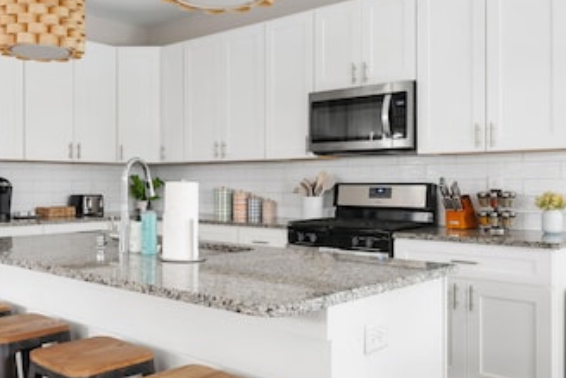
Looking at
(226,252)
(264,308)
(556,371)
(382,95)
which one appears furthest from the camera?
(382,95)

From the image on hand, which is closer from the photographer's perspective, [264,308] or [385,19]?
[264,308]

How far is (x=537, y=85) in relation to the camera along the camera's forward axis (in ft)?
11.6

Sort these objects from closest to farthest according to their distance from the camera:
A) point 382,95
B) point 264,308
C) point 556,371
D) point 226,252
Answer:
point 264,308 → point 226,252 → point 556,371 → point 382,95

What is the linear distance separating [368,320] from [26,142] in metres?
3.67

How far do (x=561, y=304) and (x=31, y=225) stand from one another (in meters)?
3.44

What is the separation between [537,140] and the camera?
11.6ft

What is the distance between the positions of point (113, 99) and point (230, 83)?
1116mm

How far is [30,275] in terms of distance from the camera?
106 inches

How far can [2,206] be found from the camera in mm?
4597

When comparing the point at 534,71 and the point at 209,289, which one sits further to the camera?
the point at 534,71

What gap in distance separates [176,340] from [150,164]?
3810 millimetres

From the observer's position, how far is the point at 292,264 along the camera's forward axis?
2129 millimetres

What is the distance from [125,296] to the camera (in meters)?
2.27

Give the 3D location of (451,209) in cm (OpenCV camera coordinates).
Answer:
(99, 12, 391)

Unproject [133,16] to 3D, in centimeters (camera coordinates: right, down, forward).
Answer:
(-137, -159, 562)

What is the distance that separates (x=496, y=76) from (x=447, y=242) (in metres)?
0.96

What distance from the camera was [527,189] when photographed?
12.7ft

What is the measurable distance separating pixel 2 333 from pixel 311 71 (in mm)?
2853

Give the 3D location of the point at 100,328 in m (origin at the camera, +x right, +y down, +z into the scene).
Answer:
(-0.70, 0.54, 2.36)

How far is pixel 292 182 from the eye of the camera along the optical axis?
499 cm

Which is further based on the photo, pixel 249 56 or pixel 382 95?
pixel 249 56

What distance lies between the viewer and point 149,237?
2.33 meters
